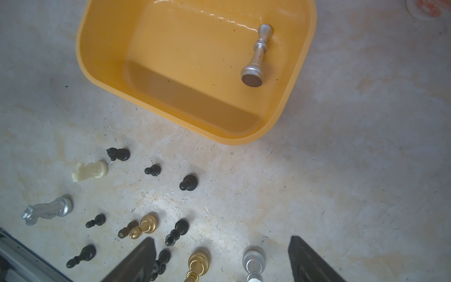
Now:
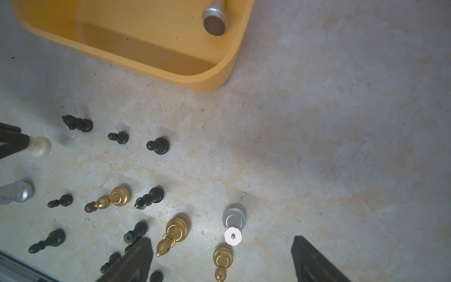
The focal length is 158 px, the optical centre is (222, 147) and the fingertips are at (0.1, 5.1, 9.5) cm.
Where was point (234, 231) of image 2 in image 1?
[255, 281]
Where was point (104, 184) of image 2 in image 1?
[135, 209]
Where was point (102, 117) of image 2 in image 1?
[139, 148]
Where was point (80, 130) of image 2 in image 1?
[119, 159]
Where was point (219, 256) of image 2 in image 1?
out of view
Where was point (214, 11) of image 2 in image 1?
[253, 70]
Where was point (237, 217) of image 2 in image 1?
[258, 263]
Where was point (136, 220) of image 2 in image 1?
[160, 247]
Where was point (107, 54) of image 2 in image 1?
[151, 107]
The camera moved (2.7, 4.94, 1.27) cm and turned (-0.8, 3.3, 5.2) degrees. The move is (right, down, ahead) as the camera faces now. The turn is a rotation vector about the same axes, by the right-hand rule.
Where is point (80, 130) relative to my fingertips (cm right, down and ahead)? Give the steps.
In image 1: (119, 159)
Lens distortion: small
With the camera's turn undone = (119, 159) rotated by (0.8, -3.3, -5.2) degrees = (107, 167)
Shift in y = 167 - 130 = 37 px
Pixels from centre = 167 - 147 = 20 px
Depth = (focal length * move down - pixels from centre * move ahead) / shift = (158 * 4.94 - 20 * 1.27) / 37 = (780.52 - 25.4) / 37 = 755.12 / 37 = 20.4 cm
Right of the camera: about -18.4 cm
Down from the camera: about -2.0 cm
Offset = (right, down, depth) - fingertips = (-18.4, -2.0, 20.4) - (0.1, 5.1, 9.5) = (-18.5, -7.1, 10.9) cm
If I closed now, would that point be between the fingertips? no
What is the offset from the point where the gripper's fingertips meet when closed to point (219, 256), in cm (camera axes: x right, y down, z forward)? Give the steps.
In image 1: out of view, so can't triangulate
Estimated depth: about 19.6 cm
Right of the camera: about -0.4 cm
Down from the camera: about 12.6 cm
Offset = (right, down, depth) - fingertips = (-0.4, 12.6, 19.6) - (0.1, 5.1, 9.5) = (-0.5, 7.5, 10.1) cm
If I closed now, would that point be between the fingertips? no
